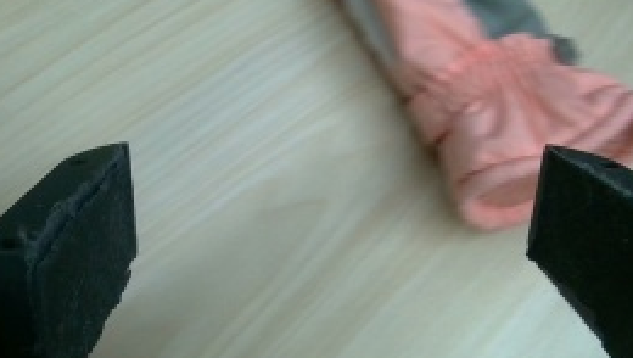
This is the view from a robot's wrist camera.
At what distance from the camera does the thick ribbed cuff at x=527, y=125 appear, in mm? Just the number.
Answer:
202
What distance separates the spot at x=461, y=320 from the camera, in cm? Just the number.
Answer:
22.3
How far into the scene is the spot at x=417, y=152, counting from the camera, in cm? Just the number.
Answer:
24.9
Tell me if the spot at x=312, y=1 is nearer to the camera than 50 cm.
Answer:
Yes.
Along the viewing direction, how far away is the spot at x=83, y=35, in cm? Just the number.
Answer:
24.1
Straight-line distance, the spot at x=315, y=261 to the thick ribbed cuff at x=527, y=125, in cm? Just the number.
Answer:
9.8
